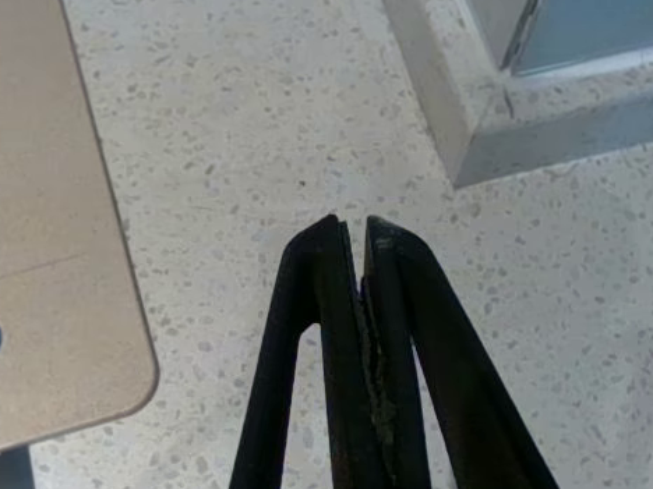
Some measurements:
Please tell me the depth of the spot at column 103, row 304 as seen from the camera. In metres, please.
0.320
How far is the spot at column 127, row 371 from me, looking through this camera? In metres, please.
0.311
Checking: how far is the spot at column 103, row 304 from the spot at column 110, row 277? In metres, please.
0.010
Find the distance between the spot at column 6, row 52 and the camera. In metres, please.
0.357
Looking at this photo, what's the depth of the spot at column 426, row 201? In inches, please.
13.4
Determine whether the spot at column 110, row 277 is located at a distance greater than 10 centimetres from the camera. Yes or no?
yes
